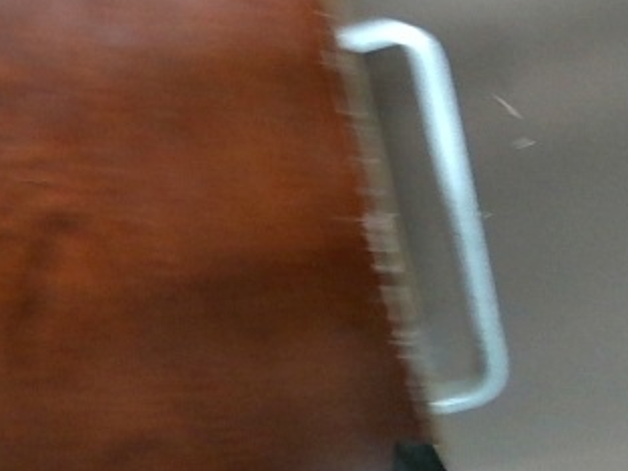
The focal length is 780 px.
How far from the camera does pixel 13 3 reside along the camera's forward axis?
0.22 m

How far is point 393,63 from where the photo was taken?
0.44 meters

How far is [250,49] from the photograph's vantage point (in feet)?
0.75

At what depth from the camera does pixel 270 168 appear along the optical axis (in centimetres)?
24.2

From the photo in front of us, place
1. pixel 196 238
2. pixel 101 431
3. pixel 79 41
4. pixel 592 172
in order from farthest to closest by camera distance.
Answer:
pixel 592 172 → pixel 101 431 → pixel 196 238 → pixel 79 41

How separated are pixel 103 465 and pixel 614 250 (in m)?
0.33

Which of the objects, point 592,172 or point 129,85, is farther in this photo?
point 592,172

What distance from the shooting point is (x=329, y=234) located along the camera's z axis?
9.91 inches

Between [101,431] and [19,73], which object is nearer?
[19,73]

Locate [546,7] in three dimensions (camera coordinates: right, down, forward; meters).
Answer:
(0.124, -0.124, 0.429)

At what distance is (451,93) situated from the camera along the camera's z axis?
0.45m

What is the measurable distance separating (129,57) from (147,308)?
0.277 feet

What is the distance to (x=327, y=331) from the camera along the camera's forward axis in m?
0.27

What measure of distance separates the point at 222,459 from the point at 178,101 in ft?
0.43

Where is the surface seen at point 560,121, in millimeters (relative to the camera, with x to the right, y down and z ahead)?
(137, -65, 455)

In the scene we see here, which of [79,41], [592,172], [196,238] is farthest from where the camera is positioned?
[592,172]

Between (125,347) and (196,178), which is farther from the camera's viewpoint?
(125,347)

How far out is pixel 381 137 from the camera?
454 mm

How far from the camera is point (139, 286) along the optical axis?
256mm

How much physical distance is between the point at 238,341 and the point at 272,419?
3.3 centimetres

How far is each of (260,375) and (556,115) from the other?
26.5 cm

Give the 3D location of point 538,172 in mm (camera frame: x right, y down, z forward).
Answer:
(127, -37, 466)

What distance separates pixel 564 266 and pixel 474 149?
9.4 centimetres
